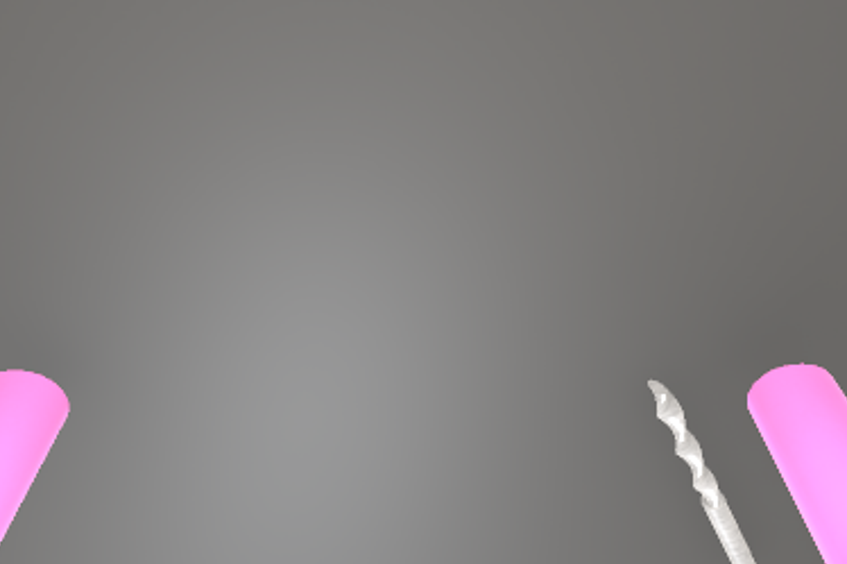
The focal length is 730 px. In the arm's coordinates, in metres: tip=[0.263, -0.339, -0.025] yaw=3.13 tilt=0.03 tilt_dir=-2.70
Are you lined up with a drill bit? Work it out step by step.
Drill bit: at (705, 485)
Spot straight below the gripper: (406, 356)
Gap right in the image ≈ 0.056 m
Gap up in the image ≈ -0.032 m
Image right, in the arm's axes = (cos(yaw), sin(yaw)) = (cos(3.13), sin(3.13)) = (-1.000, 0.012)
Image up, in the arm's axes = (-sin(yaw), cos(yaw)) = (-0.012, -1.000)
Move = gap right · image right + gap up · image up = 0.056 · (-1.000, 0.012) + (-0.032) · (-0.012, -1.000) = (-0.056, 0.033) m
Goal = tip + move = (0.263, -0.339) + (-0.056, 0.033) = (0.207, -0.306) m
Length of the move = √((-0.056)² + 0.033²) = 0.065 m
Lined up (within 0.02 m)? 0.065 ≥ 0.02, so no
